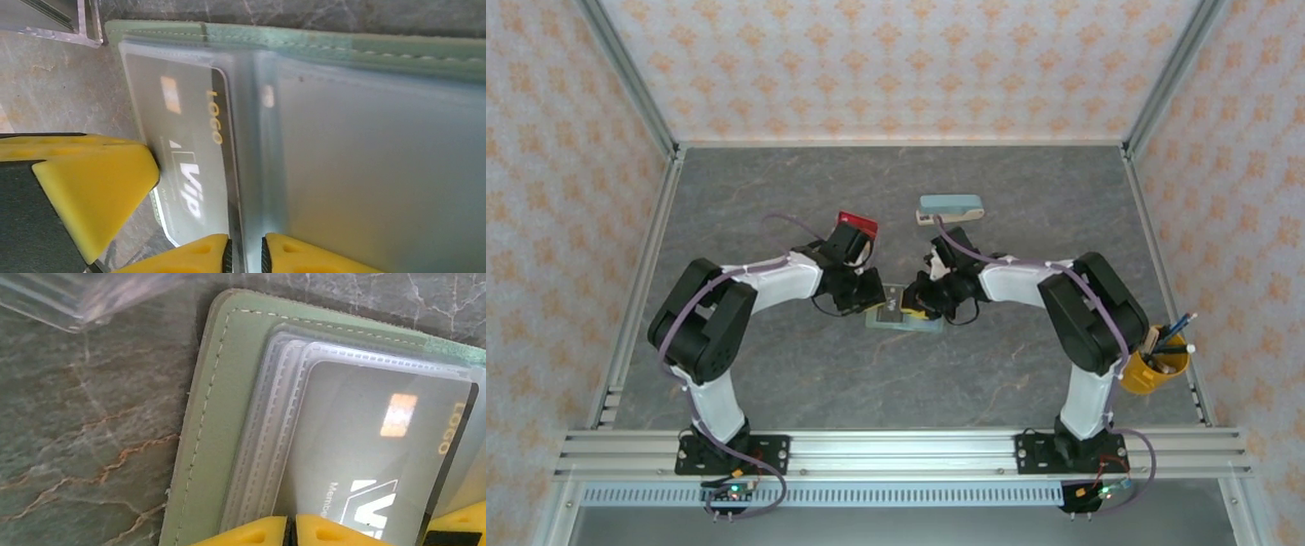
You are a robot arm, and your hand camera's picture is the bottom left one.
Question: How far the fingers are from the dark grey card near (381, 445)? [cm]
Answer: The gap is 3.1cm.

